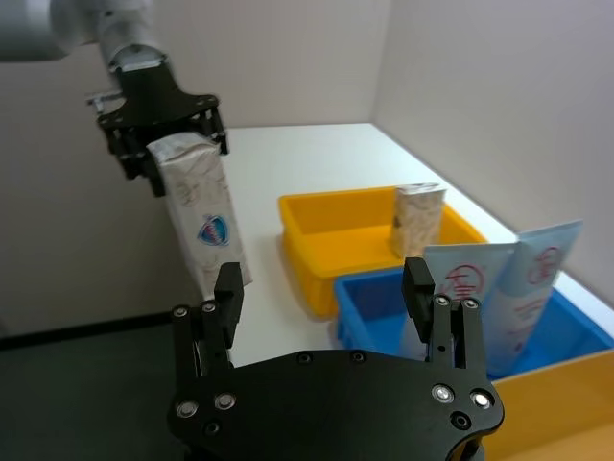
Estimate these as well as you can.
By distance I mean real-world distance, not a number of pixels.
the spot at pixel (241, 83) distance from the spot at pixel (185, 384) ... 89 cm
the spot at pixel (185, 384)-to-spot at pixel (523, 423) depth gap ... 19 cm
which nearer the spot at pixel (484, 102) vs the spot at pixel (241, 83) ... The spot at pixel (484, 102)
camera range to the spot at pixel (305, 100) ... 96 cm
